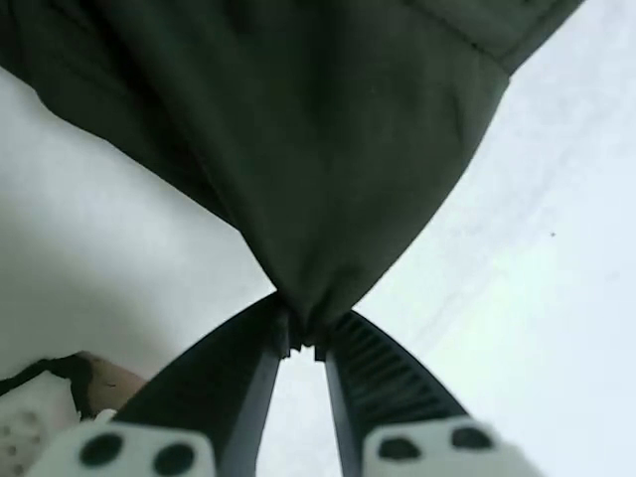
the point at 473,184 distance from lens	13.8 centimetres
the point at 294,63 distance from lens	12.3 centimetres
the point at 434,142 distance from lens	13.0 centimetres
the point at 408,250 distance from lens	14.5 centimetres
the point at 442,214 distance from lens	14.1 centimetres
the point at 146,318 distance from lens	15.1 centimetres
